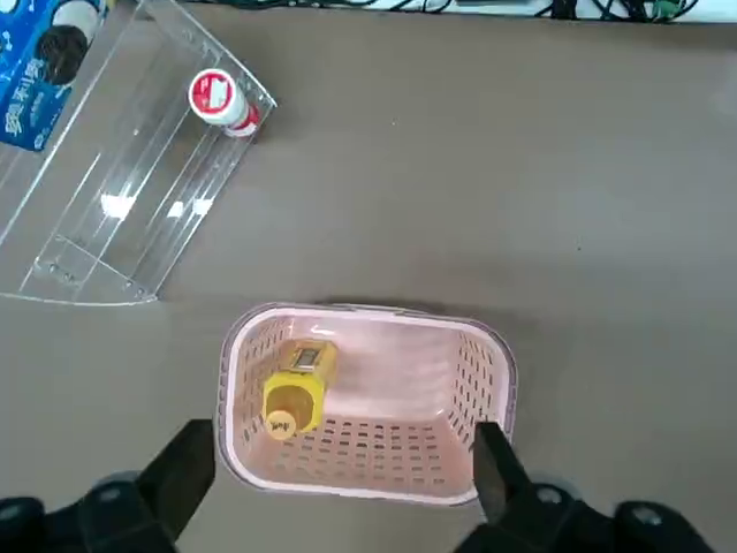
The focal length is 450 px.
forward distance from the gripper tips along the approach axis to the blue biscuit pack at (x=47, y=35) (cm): 21.8
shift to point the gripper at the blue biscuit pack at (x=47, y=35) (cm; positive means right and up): (-24.9, +21.9)
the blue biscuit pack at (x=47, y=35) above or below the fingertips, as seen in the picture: above
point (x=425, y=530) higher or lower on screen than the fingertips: lower
